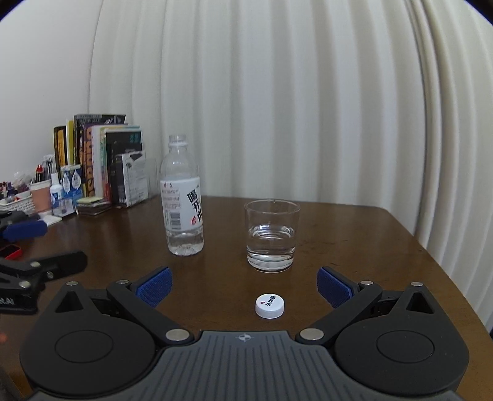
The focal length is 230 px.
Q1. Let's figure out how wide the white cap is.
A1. 2.8 cm

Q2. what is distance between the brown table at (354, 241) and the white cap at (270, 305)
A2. 23.4 cm

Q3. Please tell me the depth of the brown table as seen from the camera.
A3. 36.8 cm

